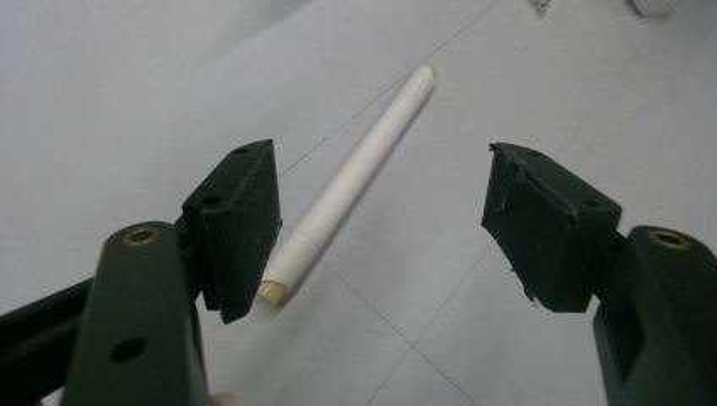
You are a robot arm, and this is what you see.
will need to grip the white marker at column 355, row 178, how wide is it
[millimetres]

12 millimetres

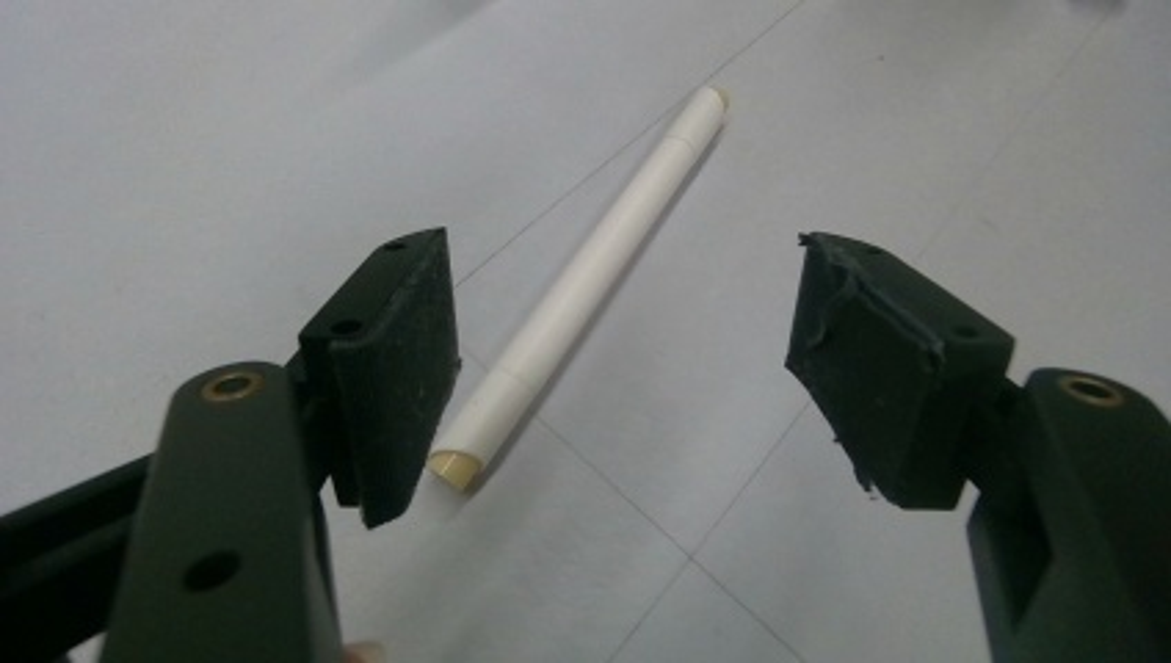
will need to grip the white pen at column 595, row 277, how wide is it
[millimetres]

12 millimetres

